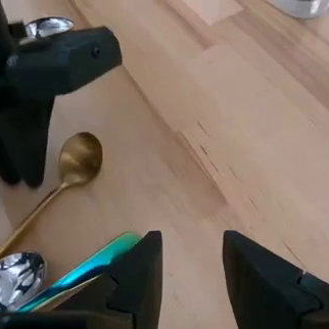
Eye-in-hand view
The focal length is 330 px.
Input: How far must the arm move sideways so the gripper is aligned with the teal handle at (92,264) in cm?
Output: It comes to 5.7 cm left.
Input: Would a 4 cm advance of the TCP along its approach vector fall short of the teal handle at (92,264)?
Output: Yes
Input: sideways and vertical correction to aim the gripper at the silver spoon bowl at (5,281) in cm?
Output: Move 10.8 cm left and 6.9 cm down to align with the silver spoon bowl at (5,281).
Input: Estimate the left/right move needed to align the gripper with the gold spoon at (79,159). [cm]
Output: Probably 7.4 cm left.
Input: The silver spoon bowl at (5,281) is how far from the camera in cm?
Output: That's 20.0 cm.
